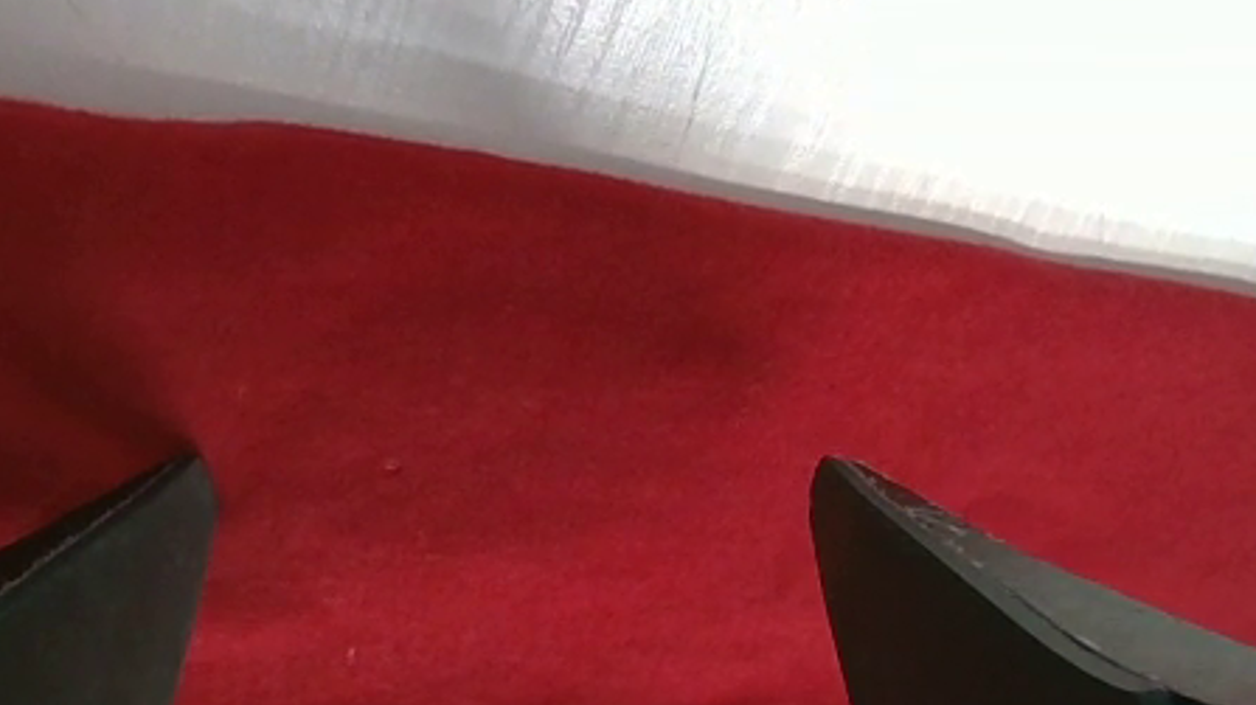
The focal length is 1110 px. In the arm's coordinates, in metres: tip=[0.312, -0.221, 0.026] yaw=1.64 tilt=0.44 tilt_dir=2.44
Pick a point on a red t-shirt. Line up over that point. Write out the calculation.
Red t-shirt: at (540, 422)
Going straight down, the gripper lands at: (485, 441)
Offset right in the picture ≈ 0.008 m
Offset up in the picture ≈ 0.001 m
Picture right, in the arm's axes = (cos(yaw), sin(yaw)) = (cos(1.64), sin(1.64)) = (-0.069, 0.998)
Picture up, in the arm's axes = (-sin(yaw), cos(yaw)) = (-0.998, -0.069)
Move = offset right * picture right + offset up * picture up = 0.008 * (-0.069, 0.998) + 0.001 * (-0.998, -0.069) = (-0.002, 0.008) m
Target = tip + move = (0.312, -0.221) + (-0.002, 0.008) = (0.310, -0.213) m
Distance to move = sqrt((-0.002)^2 + 0.008^2) = 0.008 m
Already lined up (within 0.02 m)? 0.008 < 0.02, so yes
